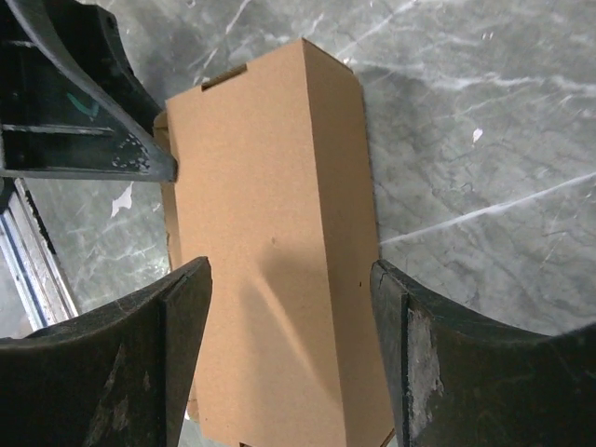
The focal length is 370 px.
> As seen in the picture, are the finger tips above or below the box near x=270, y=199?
below
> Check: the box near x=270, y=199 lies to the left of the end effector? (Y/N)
Y
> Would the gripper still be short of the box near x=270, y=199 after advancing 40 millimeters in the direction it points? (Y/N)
N
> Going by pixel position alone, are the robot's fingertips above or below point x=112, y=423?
above
